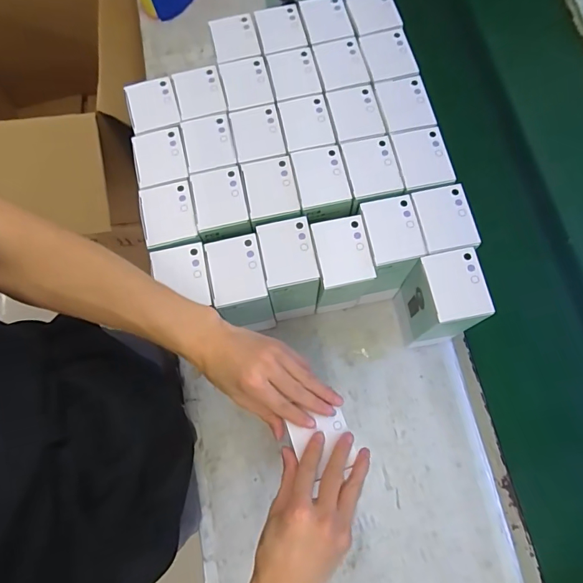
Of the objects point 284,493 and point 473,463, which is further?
point 473,463

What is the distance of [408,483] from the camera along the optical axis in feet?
1.95

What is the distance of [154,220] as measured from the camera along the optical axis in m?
0.51

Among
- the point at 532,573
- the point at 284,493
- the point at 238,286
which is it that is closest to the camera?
the point at 284,493

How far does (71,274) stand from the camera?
0.36 m

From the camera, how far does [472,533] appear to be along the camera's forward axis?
0.57m

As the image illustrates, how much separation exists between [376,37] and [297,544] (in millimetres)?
606

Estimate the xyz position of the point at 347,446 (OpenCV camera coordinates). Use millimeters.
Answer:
(55, 152, 417)

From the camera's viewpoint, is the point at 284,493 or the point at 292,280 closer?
the point at 284,493

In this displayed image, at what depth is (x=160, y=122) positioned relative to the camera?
1.829 feet

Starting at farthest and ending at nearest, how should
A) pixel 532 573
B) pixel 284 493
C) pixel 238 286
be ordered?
1. pixel 532 573
2. pixel 238 286
3. pixel 284 493

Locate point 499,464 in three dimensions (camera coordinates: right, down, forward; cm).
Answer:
(29.6, 24.7, 60.5)

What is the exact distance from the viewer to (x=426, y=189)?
19.92 inches

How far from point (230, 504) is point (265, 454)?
0.08 meters

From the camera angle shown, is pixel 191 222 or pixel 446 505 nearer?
pixel 191 222

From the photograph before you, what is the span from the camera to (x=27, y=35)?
1.11m

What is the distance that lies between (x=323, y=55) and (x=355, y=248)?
284 mm

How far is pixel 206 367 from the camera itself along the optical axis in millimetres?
414

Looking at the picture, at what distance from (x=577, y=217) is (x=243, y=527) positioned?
0.78 meters

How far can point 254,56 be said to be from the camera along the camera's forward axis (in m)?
0.58

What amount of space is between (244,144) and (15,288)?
310 mm

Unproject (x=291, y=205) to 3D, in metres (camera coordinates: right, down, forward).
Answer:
(0.000, -0.103, 0.510)

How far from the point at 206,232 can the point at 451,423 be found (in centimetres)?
43.5
